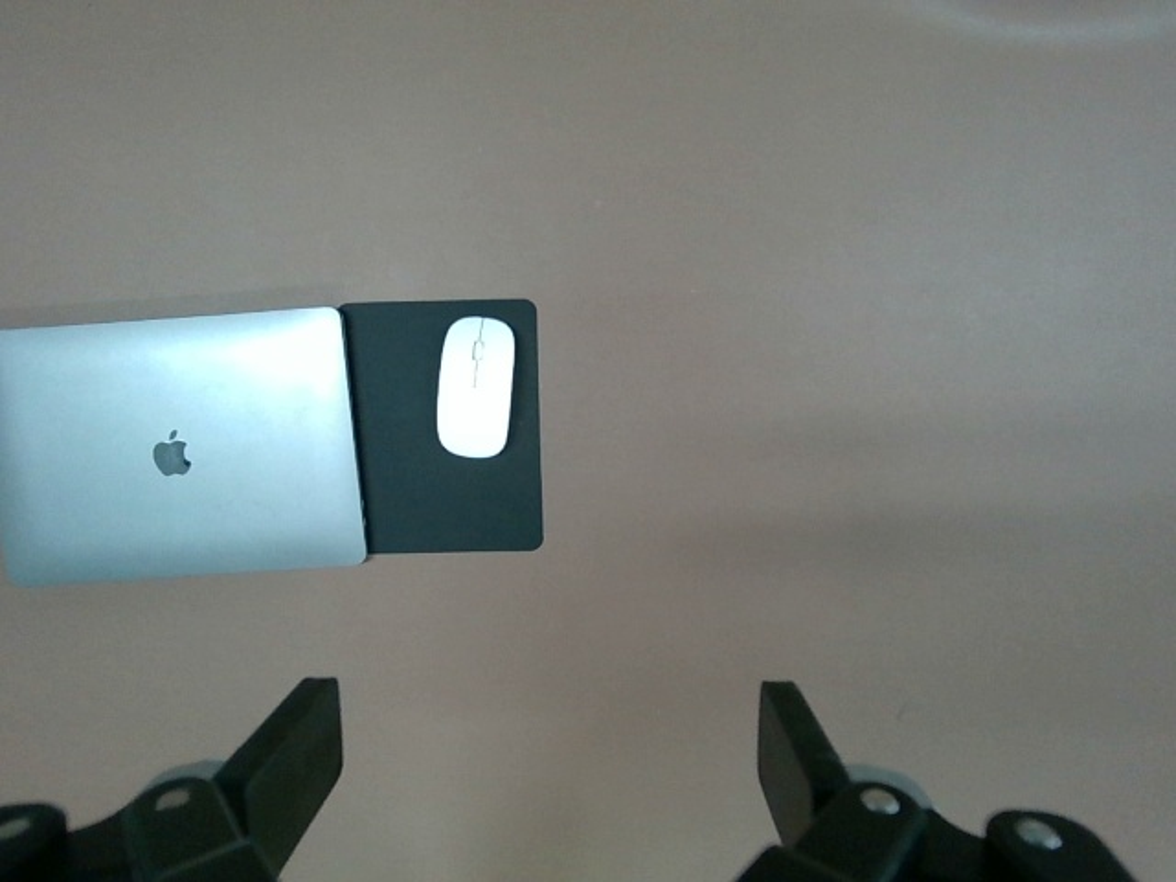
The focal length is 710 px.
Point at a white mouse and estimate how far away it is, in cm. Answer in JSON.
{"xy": [474, 381], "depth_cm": 57.3}
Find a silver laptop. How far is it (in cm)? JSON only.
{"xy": [173, 445], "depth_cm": 57.8}
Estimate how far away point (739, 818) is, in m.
0.634
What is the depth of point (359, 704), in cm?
61.5
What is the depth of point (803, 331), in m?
0.584
